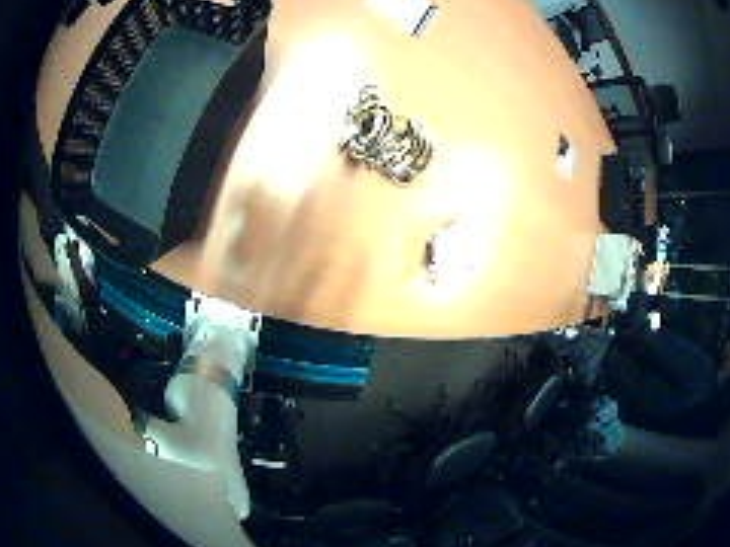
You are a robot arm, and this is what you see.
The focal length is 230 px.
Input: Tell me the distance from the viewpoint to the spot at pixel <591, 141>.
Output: 0.625 metres or so.
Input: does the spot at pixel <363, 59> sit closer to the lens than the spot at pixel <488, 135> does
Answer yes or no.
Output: Yes.
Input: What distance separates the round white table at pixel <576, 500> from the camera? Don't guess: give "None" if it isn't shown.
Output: None
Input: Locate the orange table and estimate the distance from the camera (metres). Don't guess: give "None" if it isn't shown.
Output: <281, 202>, 0.355 metres
